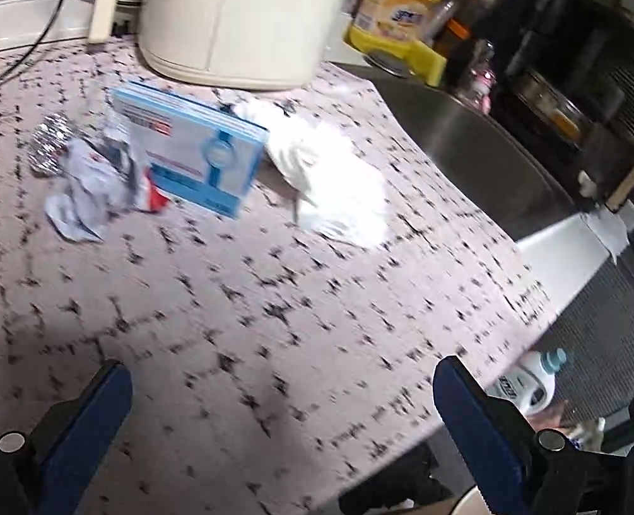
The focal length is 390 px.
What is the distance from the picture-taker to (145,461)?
5.81 inches

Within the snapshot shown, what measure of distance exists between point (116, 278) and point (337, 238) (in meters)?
0.155

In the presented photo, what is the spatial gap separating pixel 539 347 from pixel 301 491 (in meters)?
0.946

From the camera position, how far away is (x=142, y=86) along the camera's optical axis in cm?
22.2

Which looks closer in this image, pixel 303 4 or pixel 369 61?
pixel 303 4

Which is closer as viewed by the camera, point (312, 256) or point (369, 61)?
point (312, 256)

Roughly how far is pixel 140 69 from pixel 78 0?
18.2 cm

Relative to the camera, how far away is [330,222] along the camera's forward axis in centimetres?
28.3

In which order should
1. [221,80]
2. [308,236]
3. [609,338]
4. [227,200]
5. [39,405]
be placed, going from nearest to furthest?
[39,405] < [227,200] < [308,236] < [221,80] < [609,338]

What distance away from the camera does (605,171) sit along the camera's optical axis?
518 millimetres

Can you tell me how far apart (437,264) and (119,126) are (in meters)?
0.255

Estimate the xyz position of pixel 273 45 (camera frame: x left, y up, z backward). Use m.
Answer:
(0.039, 0.210, -0.341)

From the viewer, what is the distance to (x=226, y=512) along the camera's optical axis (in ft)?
0.481

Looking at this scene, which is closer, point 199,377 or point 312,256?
point 199,377

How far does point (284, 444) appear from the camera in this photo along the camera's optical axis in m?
0.179

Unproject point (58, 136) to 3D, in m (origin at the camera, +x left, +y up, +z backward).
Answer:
(0.167, 0.080, -0.204)

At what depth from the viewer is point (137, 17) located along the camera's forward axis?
0.399 metres

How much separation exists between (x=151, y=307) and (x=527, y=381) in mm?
949

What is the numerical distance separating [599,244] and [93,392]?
686 mm

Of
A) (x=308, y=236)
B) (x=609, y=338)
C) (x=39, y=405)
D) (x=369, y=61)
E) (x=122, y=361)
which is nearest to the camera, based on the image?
(x=39, y=405)

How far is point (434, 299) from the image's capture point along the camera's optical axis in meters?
0.285

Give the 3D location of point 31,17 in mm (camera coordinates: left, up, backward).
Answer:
(359, 314, -325)

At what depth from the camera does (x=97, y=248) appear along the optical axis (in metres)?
0.208
